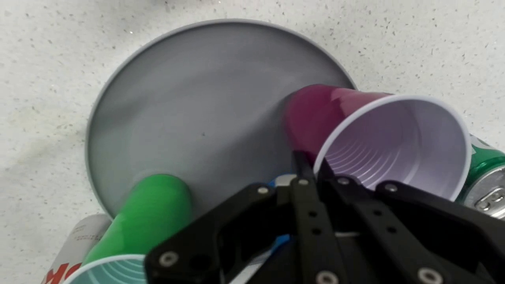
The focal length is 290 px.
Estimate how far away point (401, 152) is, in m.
0.21
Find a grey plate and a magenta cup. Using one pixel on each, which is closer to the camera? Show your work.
Grey plate: pixel (186, 119), depth ~ 25.9 cm
Magenta cup: pixel (386, 136), depth ~ 21.5 cm
Compare the depths: 21.5 < 25.9
Closer: magenta cup
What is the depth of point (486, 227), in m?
0.10
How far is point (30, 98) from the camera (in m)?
0.23
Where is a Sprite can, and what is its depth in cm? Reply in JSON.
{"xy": [481, 196], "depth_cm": 21.2}
